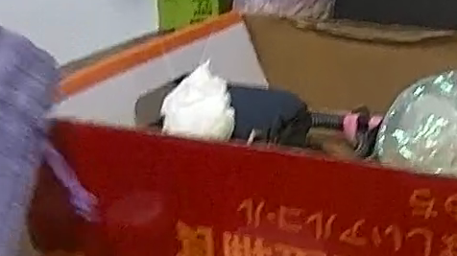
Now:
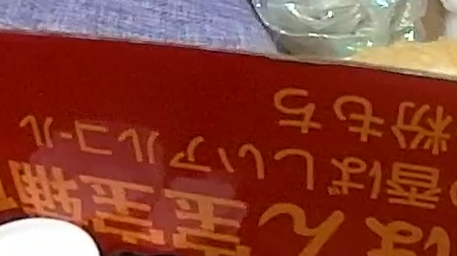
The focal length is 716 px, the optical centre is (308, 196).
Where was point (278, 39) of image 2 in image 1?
hidden
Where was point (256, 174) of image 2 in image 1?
[394, 246]
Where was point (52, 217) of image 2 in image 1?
out of view
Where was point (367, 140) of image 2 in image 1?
out of view
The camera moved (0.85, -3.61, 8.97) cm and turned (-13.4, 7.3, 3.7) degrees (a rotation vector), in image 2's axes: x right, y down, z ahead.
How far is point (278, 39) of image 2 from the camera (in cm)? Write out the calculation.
Match in image 1: hidden, so can't triangulate
Depth ≈ 25.2 cm
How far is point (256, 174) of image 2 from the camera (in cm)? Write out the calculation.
Match in image 1: (394, 246)
Lens distortion: small
Corrected for the turn = (394, 246) rotated by (13.4, -7.3, -3.7) degrees = (300, 75)
Parallax in y = 75 − 174 = -99 px
Pixels from centre = 75 − 196 = -121 px
Depth = (focal length × move down − pixels from centre × move ahead) / parallax = (716 × (-3.61) − (-121) × 8.97) / (-99) = (-2584.76 − (-1085.37)) / (-99) = -1499.39 / (-99) = 15.1 cm
